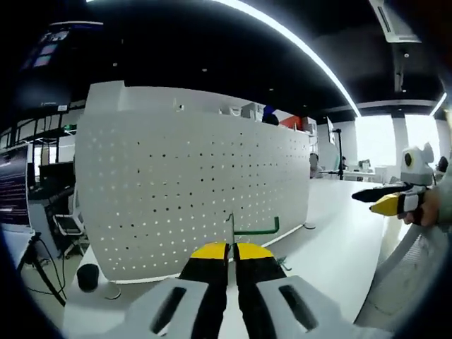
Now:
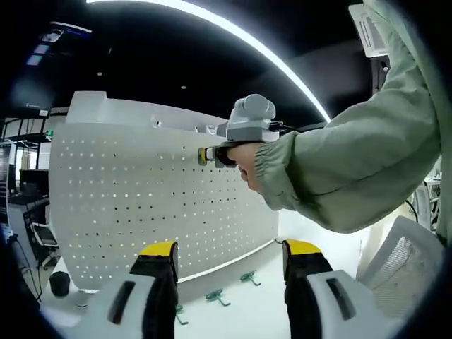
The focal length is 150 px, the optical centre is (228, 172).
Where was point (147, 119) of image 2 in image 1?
[169, 103]
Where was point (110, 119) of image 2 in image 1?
[130, 106]
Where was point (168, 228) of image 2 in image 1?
[197, 215]
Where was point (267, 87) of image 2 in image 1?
[289, 68]
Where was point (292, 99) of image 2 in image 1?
[314, 81]
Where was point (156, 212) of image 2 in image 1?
[184, 199]
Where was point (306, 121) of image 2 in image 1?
[329, 103]
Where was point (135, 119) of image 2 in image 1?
[156, 104]
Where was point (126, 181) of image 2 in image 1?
[150, 169]
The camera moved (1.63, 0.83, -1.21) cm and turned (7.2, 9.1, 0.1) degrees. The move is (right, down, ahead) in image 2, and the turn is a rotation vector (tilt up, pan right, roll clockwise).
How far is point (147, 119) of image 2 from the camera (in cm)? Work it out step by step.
In image 1: (169, 103)
Lens distortion: too large to triangulate
Depth ≈ 239.1 cm
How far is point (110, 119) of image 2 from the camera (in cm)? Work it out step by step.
In image 1: (130, 106)
Lens distortion: too large to triangulate
Depth ≈ 192.6 cm
